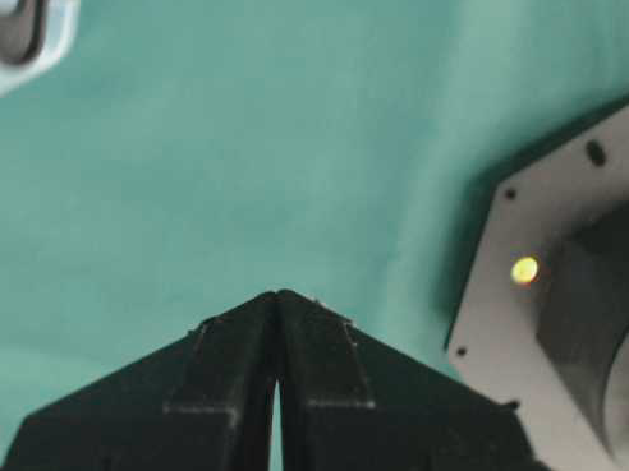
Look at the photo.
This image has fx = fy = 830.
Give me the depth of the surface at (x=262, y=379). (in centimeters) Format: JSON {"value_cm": 13}
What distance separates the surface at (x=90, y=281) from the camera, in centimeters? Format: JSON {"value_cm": 41}
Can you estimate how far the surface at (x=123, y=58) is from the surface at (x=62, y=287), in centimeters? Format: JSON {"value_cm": 12}
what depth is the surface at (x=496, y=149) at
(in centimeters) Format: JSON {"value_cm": 39}
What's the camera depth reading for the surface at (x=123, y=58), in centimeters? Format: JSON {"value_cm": 37}
